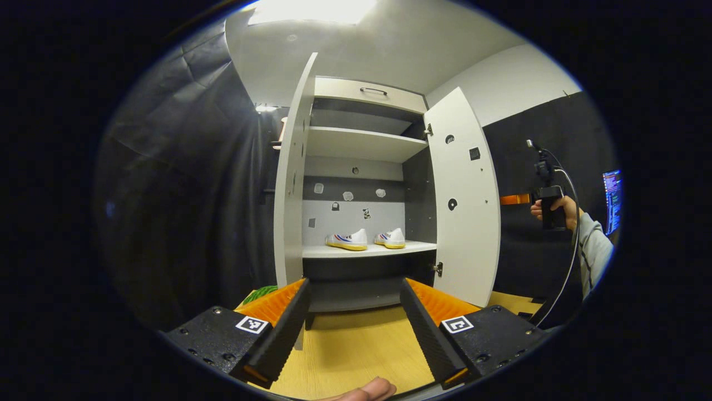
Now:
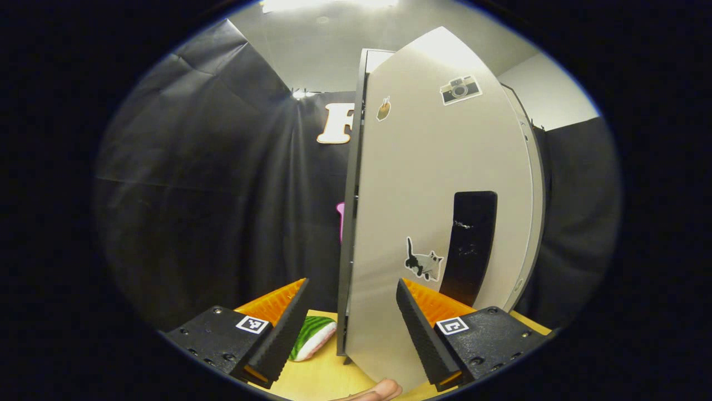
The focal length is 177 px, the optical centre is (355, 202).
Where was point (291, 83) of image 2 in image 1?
[255, 98]
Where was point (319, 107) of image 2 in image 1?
[276, 120]
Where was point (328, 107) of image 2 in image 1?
[283, 120]
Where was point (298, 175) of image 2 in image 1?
[257, 176]
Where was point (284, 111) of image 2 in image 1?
[248, 121]
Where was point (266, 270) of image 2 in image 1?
[230, 257]
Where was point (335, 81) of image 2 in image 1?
[291, 98]
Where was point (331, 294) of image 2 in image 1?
hidden
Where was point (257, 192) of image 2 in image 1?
[225, 187]
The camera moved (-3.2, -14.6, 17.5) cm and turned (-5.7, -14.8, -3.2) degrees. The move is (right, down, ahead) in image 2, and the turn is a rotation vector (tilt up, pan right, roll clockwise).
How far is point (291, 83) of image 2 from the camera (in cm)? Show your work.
Same point in image 1: (255, 98)
Lens distortion: too large to triangulate
Depth by eye ≈ 83.0 cm
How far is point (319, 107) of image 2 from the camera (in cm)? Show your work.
Same point in image 1: (276, 120)
Lens distortion: too large to triangulate
Depth by eye ≈ 87.5 cm
